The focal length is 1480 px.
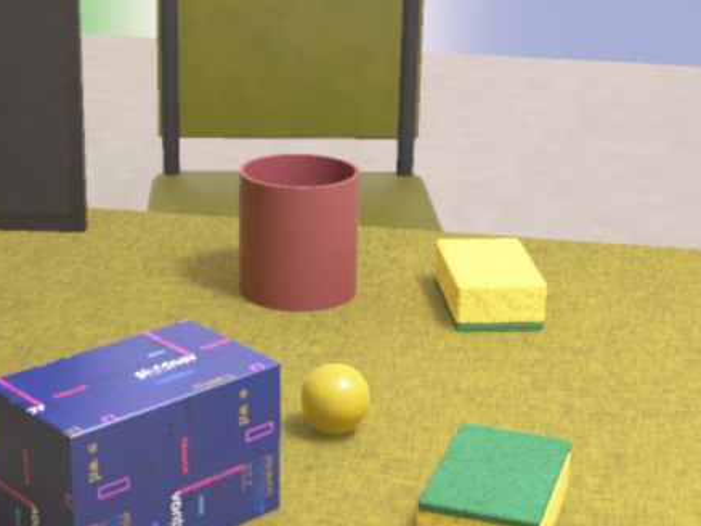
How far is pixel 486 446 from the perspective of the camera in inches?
32.94

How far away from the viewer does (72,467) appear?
0.716 metres

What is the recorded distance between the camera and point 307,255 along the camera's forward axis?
1088 millimetres

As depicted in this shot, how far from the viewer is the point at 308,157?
3.777ft

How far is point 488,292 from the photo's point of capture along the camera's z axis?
1.064m

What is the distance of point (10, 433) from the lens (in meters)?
0.754

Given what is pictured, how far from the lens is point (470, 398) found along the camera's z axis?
970mm

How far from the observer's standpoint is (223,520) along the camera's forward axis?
800 millimetres

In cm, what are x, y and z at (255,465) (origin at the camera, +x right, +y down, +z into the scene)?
(-5.1, 11.0, 80.6)
